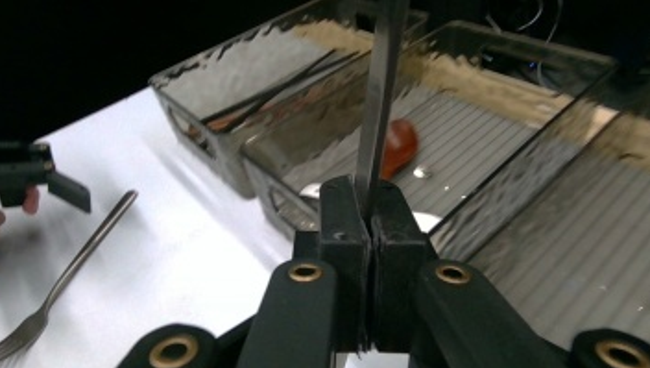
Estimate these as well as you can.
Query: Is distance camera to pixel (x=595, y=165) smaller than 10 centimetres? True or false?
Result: false
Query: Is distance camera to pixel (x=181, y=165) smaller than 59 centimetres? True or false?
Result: true
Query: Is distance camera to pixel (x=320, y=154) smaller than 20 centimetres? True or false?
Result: false
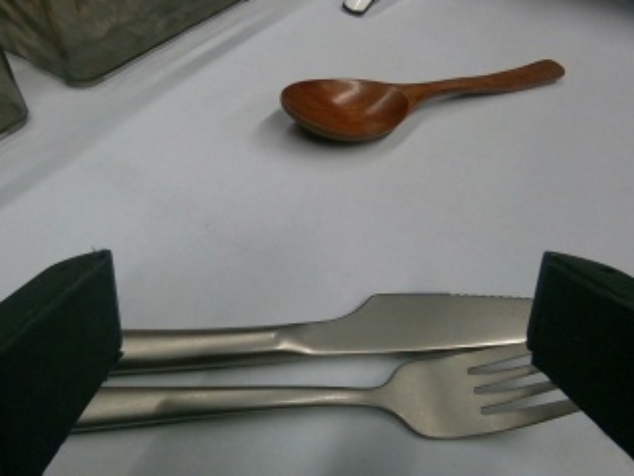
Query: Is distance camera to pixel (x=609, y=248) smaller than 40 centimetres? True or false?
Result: true
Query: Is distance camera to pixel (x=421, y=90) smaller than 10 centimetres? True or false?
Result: false
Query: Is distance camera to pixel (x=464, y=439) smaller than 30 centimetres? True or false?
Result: true
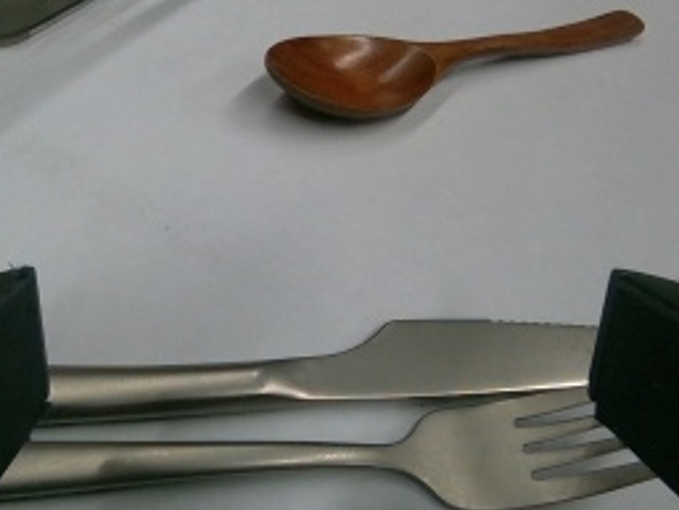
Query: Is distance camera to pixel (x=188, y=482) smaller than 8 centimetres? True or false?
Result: false
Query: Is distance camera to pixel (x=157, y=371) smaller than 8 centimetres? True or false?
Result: false
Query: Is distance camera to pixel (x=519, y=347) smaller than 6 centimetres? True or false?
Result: false
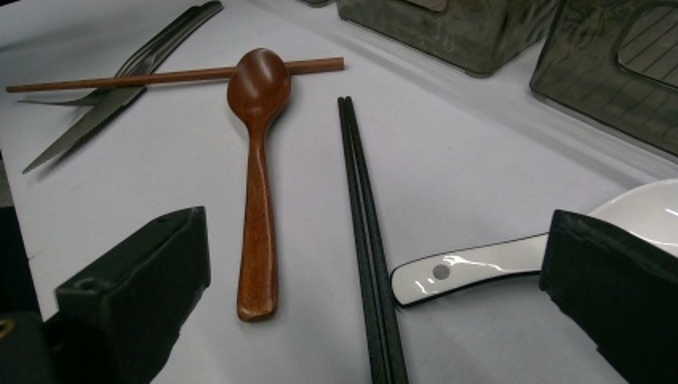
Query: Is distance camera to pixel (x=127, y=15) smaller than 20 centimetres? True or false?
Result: false
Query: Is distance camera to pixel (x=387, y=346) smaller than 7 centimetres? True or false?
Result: false
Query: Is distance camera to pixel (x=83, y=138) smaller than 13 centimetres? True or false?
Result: false
